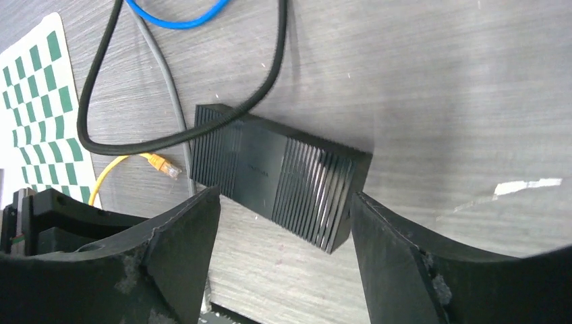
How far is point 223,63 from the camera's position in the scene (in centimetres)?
24.4

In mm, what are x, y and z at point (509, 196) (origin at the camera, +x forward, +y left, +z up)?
(153, -118, -18)

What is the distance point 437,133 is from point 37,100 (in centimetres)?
59.5

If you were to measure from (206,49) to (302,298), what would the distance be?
0.228 meters

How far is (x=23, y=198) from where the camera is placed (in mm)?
196

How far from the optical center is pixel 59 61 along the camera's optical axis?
0.408 metres

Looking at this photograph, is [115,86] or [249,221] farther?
[115,86]

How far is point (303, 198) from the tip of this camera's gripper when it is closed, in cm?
4.6

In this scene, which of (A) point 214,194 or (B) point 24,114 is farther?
(B) point 24,114

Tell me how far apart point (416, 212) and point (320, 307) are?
115 millimetres

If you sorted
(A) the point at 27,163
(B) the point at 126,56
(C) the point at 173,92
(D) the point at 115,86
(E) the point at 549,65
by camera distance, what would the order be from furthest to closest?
(A) the point at 27,163 > (D) the point at 115,86 > (B) the point at 126,56 > (C) the point at 173,92 > (E) the point at 549,65

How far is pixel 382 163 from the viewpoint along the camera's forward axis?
18.7cm

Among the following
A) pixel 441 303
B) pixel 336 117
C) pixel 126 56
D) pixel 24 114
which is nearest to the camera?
pixel 441 303

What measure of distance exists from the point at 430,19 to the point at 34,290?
0.626 feet

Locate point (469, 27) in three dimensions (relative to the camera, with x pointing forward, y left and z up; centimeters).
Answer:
(14.9, -9.4, 7.0)

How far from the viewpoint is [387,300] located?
92 mm

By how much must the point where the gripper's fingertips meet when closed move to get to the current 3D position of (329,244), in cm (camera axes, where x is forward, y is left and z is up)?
(3.7, -3.0, -3.6)

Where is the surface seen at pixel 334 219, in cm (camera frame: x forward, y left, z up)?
(18.3, -3.0, -3.6)

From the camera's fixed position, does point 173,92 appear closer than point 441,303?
No

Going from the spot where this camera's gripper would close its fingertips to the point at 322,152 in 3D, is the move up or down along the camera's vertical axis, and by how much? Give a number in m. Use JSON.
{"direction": "up", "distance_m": 0.023}

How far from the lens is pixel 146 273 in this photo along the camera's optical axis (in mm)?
74

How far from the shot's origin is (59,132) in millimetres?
453

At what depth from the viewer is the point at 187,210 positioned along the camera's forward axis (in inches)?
4.28

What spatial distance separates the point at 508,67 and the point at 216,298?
314mm

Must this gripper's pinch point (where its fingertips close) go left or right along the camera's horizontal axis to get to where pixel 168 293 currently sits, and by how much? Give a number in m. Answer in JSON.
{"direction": "left", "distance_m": 0.033}

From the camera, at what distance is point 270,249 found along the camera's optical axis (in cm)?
25.3

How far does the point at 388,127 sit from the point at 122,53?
302 mm
